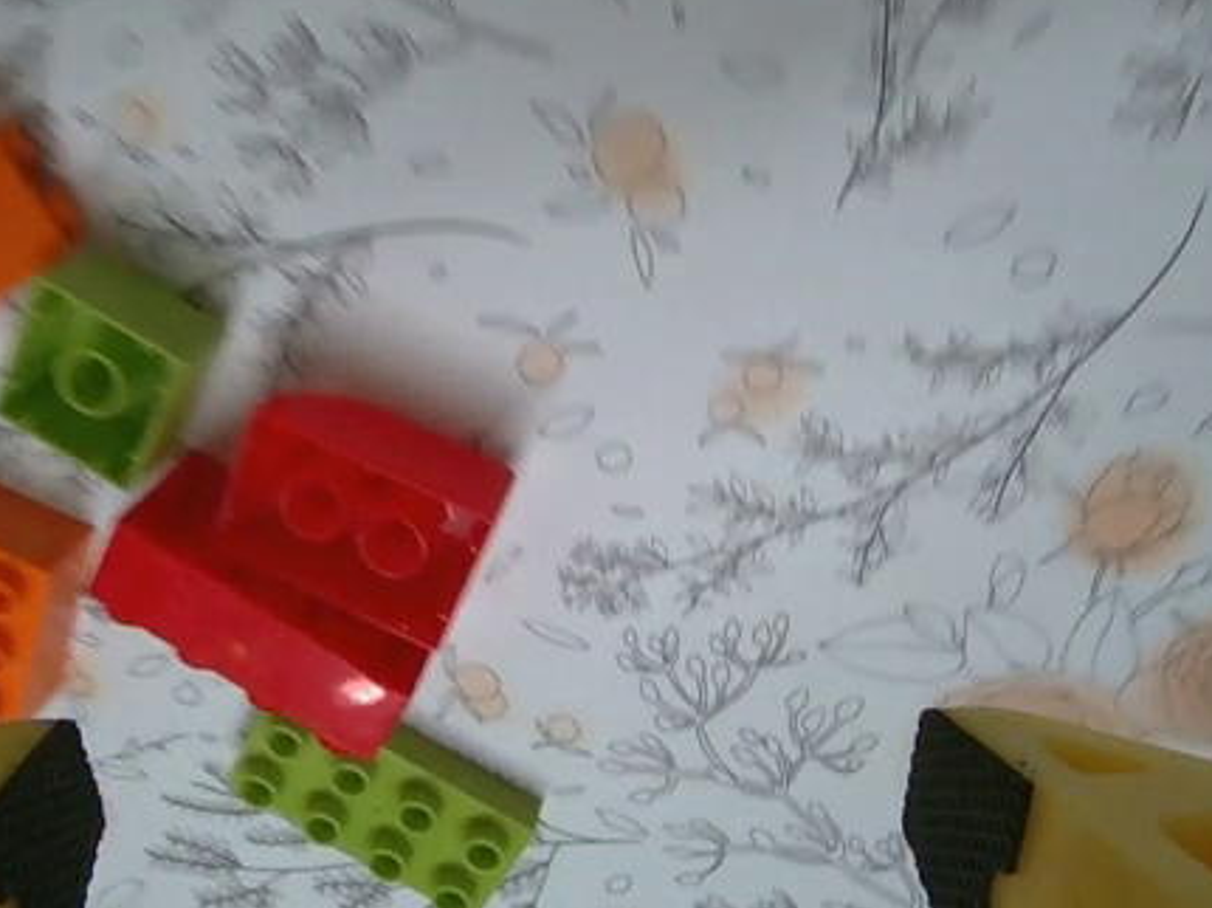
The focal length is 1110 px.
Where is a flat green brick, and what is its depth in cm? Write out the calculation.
Location: (390, 810)
Endpoints: (249, 720), (512, 867)
Size in pixels = √((512 - 249)² + (867 - 720)²) = 301 px
Actual size ≈ 6.4 cm
Depth = focal length × actual size / size in pixels = 1110 × 6.4 / 301 = 23.6 cm
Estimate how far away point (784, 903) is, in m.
0.233
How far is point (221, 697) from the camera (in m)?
0.248
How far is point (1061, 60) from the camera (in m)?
0.170
